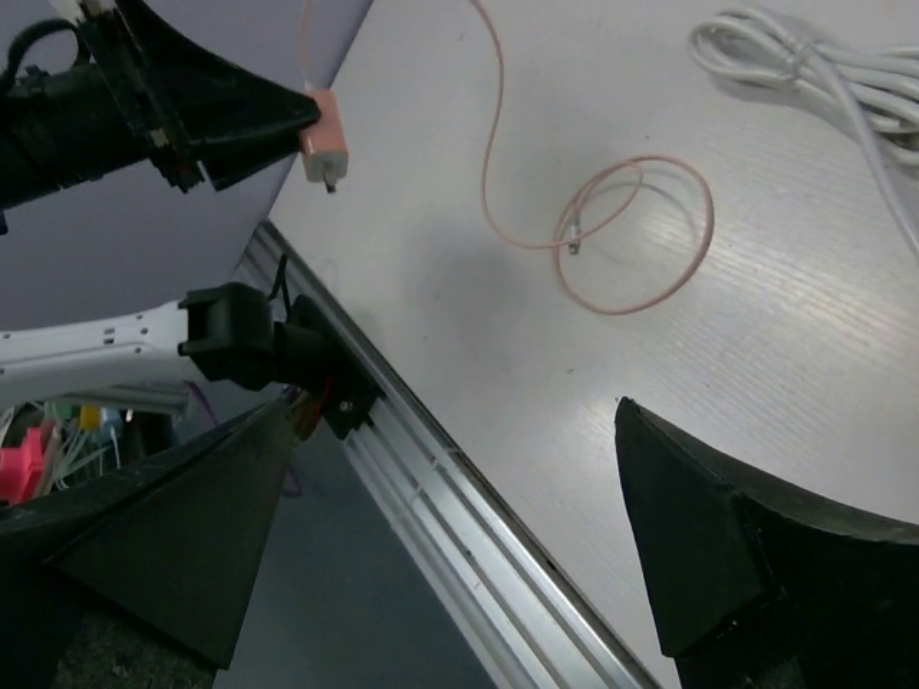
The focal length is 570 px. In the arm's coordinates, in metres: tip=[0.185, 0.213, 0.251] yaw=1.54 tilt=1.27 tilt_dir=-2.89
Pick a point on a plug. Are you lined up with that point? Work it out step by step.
Plug: at (323, 147)
Where the gripper would land if lowered vertically: (753, 463)
Offset right in the image ≈ -0.172 m
Offset up in the image ≈ 0.193 m
Image right, in the arm's axes = (cos(yaw), sin(yaw)) = (cos(1.54), sin(1.54)) = (0.031, 1.000)
Image up, in the arm's axes = (-sin(yaw), cos(yaw)) = (-1.000, 0.031)
Move = offset right * image right + offset up * image up = -0.172 * (0.031, 1.000) + 0.193 * (-1.000, 0.031) = (-0.198, -0.166) m
New position = tip + move = (0.185, 0.213) + (-0.198, -0.166) = (-0.013, 0.047) m
Length of the move = sqrt((-0.198)^2 + (-0.166)^2) = 0.258 m
Lined up (within 0.02 m)? 0.258 >= 0.02, so no
